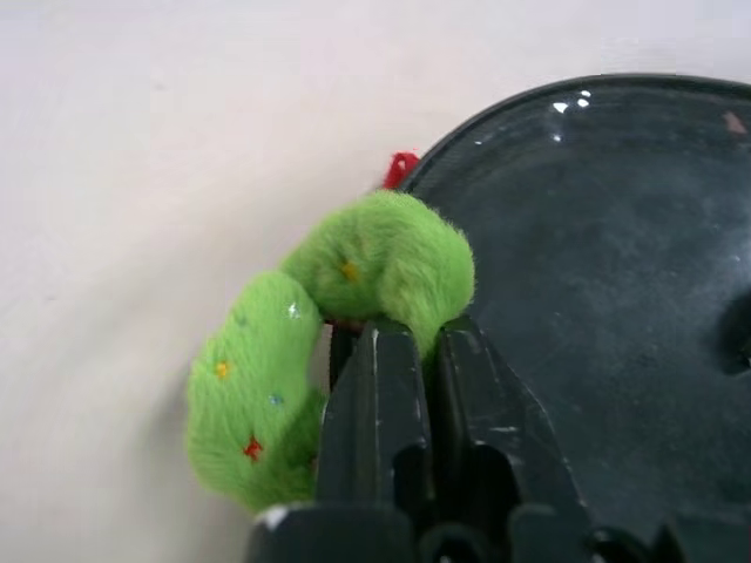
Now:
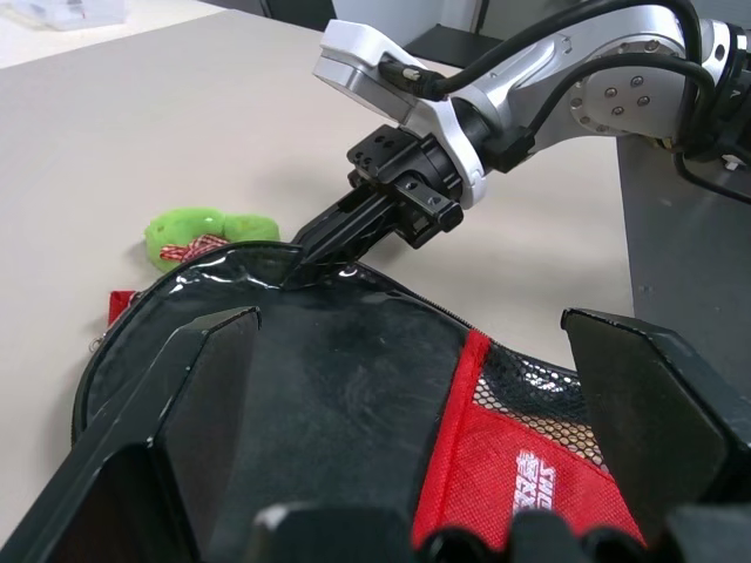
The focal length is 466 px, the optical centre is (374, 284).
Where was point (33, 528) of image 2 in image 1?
on the gripper
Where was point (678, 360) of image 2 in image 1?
on the gripper
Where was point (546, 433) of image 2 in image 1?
out of view
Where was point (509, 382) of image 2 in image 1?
out of view
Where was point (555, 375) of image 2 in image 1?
out of view
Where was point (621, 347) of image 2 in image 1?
on the gripper
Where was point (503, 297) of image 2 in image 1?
out of view
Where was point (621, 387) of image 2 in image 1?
on the gripper
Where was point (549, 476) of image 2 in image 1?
out of view
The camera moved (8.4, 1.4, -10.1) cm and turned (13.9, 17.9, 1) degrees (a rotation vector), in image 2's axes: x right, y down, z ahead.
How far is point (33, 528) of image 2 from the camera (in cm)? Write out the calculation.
In image 1: it moves with the camera, so can't triangulate
Depth ≈ 5.1 cm
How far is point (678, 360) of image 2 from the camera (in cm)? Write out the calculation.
In image 1: it moves with the camera, so can't triangulate
Depth ≈ 7.1 cm
